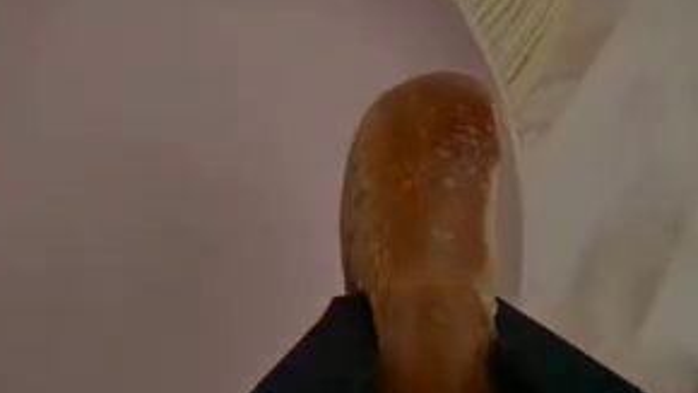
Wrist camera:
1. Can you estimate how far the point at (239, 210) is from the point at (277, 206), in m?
0.013 metres
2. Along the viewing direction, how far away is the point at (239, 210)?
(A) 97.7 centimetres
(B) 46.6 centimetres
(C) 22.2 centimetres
C
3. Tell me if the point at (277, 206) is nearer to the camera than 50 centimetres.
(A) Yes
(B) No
A
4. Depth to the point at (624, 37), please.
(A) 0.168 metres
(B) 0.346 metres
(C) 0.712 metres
B
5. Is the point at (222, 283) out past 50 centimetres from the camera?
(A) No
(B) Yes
A
